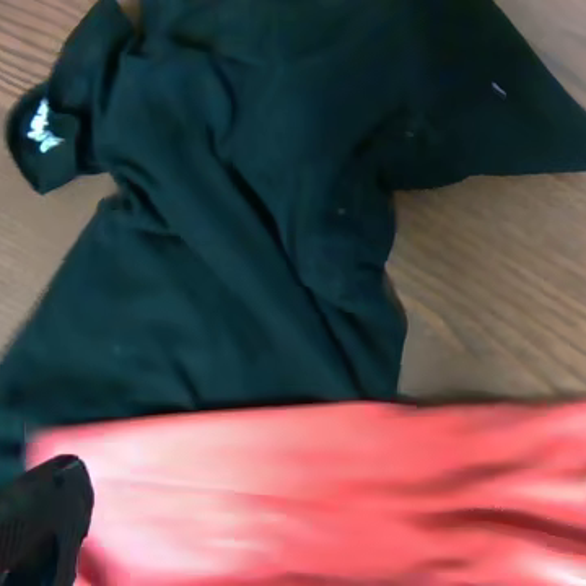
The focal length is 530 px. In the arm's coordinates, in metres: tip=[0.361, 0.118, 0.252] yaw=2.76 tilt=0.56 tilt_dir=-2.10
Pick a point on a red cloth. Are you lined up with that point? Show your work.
Red cloth: at (365, 494)
Where the gripper would land: (304, 383)
Gap right in the image: about 0.041 m
Gap up in the image: about -0.072 m
Image right, in the arm's axes = (cos(yaw), sin(yaw)) = (cos(2.76), sin(2.76)) = (-0.928, 0.372)
Image up, in the arm's axes = (-sin(yaw), cos(yaw)) = (-0.372, -0.928)
Move = gap right * image right + gap up * image up = 0.041 * (-0.928, 0.372) + (-0.072) * (-0.372, -0.928) = (-0.011, 0.082) m
Goal = tip + move = (0.361, 0.118) + (-0.011, 0.082) = (0.350, 0.200) m
Length of the move = sqrt((-0.011)^2 + 0.082^2) = 0.083 m
Lined up (within 0.02 m)? 0.083 >= 0.02, so no
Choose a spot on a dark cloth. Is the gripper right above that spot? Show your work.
Dark cloth: at (261, 111)
Where the gripper would land: (304, 383)
Gap right in the image: about -0.031 m
Gap up in the image: about 0.176 m
Image right, in the arm's axes = (cos(yaw), sin(yaw)) = (cos(2.76), sin(2.76)) = (-0.928, 0.372)
Image up, in the arm's axes = (-sin(yaw), cos(yaw)) = (-0.372, -0.928)
Move = gap right * image right + gap up * image up = -0.031 * (-0.928, 0.372) + 0.176 * (-0.372, -0.928) = (-0.037, -0.175) m
Goal = tip + move = (0.361, 0.118) + (-0.037, -0.175) = (0.324, -0.057) m
Length of the move = sqrt((-0.037)^2 + (-0.175)^2) = 0.179 m
Lined up (within 0.02 m)? 0.179 >= 0.02, so no
